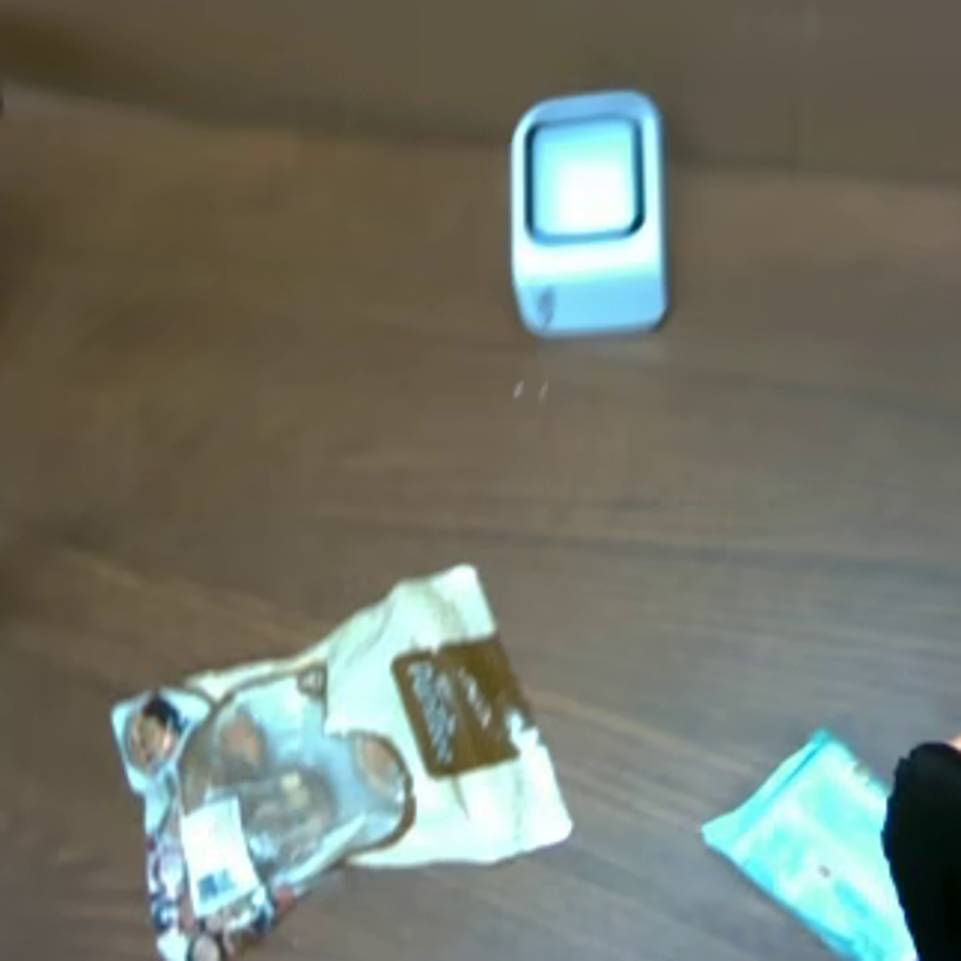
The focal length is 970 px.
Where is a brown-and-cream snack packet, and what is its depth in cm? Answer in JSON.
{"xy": [352, 754], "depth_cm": 51.3}
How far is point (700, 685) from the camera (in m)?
0.502
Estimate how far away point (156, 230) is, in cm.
78.0
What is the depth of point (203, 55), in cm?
77.7
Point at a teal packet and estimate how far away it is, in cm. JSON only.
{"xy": [801, 837], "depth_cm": 43.5}
